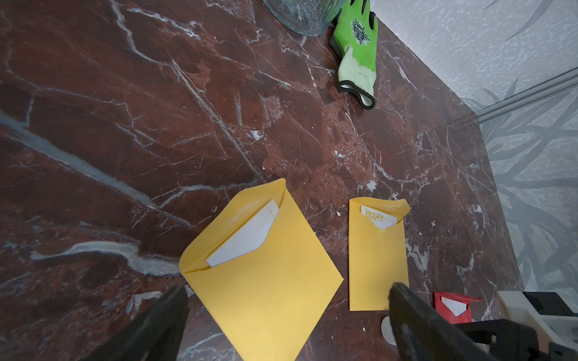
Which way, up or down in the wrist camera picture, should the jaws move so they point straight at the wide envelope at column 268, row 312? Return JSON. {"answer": "down"}
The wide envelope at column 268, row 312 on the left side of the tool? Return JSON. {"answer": true}
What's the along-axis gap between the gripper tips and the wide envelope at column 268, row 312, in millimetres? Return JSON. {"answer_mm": 39}
